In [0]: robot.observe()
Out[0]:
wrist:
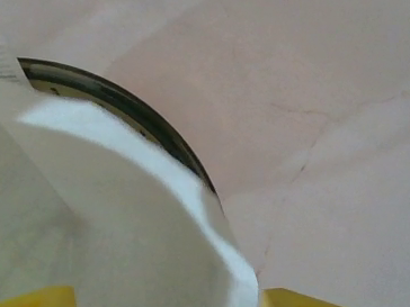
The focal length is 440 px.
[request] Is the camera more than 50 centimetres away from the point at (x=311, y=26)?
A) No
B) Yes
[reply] A
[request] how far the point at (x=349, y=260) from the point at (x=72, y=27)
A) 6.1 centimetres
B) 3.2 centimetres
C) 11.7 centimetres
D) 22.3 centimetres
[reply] D
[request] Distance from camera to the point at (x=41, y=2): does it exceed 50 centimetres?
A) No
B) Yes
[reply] A
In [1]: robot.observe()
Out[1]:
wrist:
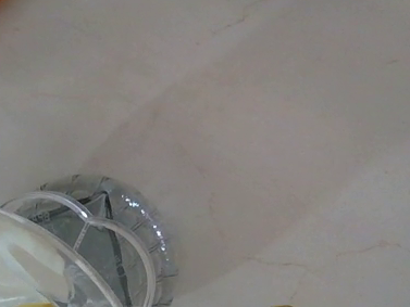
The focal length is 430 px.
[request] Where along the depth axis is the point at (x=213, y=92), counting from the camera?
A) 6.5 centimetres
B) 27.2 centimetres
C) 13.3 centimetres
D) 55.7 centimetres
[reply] B
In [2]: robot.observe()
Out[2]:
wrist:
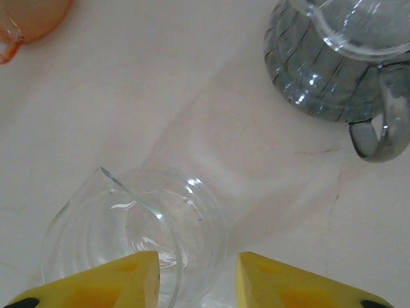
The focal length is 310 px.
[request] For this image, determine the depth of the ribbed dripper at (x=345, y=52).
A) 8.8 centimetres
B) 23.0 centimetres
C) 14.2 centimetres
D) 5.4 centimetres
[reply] C
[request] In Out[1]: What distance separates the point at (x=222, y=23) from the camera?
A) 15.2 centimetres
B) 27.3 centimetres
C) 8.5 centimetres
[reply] B
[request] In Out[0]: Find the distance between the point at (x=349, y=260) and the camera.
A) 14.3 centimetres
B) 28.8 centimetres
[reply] B
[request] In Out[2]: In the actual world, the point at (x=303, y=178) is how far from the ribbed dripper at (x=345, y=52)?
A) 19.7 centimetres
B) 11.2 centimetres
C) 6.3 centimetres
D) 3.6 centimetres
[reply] B
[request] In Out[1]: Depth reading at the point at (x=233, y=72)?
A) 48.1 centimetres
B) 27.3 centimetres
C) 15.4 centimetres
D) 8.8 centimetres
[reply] B
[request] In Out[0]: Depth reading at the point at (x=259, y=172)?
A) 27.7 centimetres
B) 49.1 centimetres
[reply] A
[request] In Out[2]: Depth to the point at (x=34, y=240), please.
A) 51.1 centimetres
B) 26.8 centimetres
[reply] B
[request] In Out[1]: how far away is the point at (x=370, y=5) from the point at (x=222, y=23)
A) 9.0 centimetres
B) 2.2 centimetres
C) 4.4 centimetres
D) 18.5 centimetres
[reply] A
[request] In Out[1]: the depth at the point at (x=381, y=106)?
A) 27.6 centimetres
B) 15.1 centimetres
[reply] A
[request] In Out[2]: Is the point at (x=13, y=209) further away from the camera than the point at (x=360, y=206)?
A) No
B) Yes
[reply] B
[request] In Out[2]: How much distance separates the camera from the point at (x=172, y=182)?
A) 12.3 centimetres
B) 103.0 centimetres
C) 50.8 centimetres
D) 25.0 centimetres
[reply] D
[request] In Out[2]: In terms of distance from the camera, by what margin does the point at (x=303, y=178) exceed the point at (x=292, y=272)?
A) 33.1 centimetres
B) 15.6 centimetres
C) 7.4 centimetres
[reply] B
